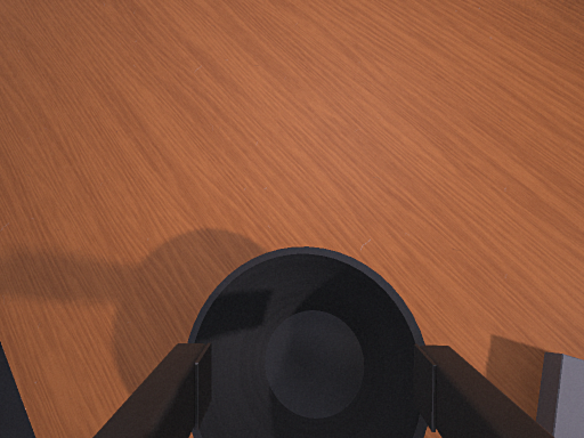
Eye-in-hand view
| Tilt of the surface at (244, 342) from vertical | 33 deg |
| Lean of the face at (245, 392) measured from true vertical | 33 deg |
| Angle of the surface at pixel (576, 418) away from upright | 90 deg |
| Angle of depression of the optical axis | 68 deg |
